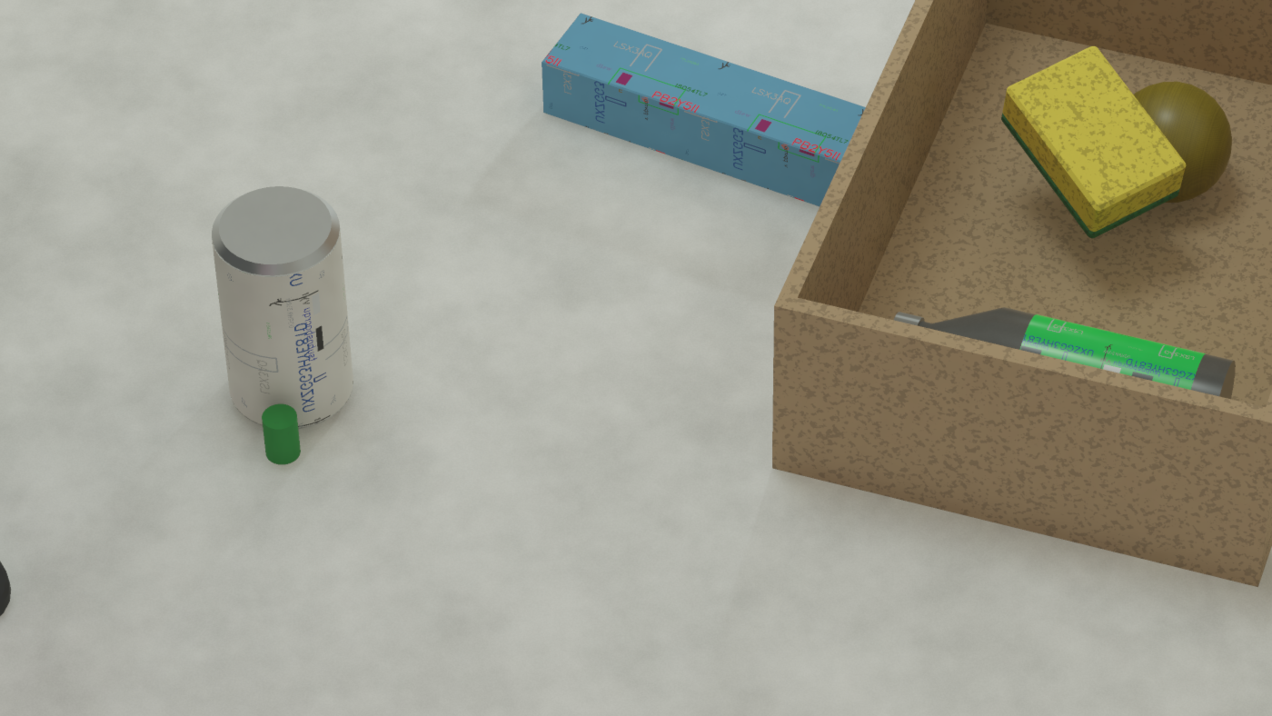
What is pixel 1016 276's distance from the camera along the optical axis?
2364mm

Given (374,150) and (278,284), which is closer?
(278,284)

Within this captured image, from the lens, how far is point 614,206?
2411 mm

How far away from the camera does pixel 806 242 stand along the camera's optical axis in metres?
2.217

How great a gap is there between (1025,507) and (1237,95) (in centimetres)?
35.7

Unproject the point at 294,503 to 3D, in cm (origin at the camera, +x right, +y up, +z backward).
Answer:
(-17.7, -7.6, -225.8)

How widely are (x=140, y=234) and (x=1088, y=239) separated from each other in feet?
1.715

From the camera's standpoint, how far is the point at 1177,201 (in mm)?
2383

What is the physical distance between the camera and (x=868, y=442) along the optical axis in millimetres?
2232

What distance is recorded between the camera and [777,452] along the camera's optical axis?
226.1cm

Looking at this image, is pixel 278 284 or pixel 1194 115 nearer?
pixel 278 284

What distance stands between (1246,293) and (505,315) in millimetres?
401

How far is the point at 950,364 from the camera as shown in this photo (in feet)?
7.124

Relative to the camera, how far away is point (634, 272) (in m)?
2.375

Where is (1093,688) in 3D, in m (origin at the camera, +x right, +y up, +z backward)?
(0.228, -0.165, -2.163)

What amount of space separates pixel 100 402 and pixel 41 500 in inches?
2.92

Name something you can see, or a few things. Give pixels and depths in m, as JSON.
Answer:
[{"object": "cap", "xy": [281, 434], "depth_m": 2.261}, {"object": "box", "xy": [698, 108], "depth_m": 2.407}]
